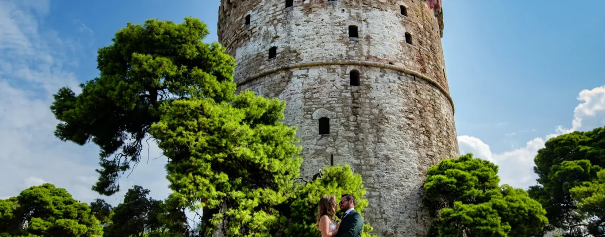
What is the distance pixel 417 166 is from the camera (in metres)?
16.0

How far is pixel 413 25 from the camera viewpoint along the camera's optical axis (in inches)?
770

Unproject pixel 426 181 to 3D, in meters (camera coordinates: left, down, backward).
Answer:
(-4.19, 2.12, -15.71)

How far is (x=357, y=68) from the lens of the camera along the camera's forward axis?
17.3 metres

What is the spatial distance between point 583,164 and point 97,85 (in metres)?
16.6

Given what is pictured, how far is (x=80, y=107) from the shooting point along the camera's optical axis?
12.9 m

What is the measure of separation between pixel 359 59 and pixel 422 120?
10.6ft

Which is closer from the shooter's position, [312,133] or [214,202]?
[214,202]

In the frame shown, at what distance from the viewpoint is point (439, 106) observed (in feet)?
60.8

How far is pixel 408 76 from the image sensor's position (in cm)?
1789

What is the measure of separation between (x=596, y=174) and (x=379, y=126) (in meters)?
8.10

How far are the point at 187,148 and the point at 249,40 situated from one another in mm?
8702

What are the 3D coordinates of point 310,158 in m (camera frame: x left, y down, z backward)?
(-0.26, 1.33, -15.54)

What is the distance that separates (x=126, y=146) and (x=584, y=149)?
1660cm

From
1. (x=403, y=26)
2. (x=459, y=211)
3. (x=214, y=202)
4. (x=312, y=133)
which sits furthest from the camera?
(x=403, y=26)

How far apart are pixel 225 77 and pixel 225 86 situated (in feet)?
2.39

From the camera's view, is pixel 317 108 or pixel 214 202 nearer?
pixel 214 202

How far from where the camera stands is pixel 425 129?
17145 mm

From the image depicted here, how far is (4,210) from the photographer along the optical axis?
66.4 ft

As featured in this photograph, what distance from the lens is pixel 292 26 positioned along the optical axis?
60.6ft

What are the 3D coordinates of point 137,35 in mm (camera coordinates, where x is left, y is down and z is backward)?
(4672, -2342, -13733)

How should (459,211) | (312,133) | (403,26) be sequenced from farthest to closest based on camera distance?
(403,26), (312,133), (459,211)

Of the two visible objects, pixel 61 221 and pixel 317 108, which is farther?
pixel 61 221
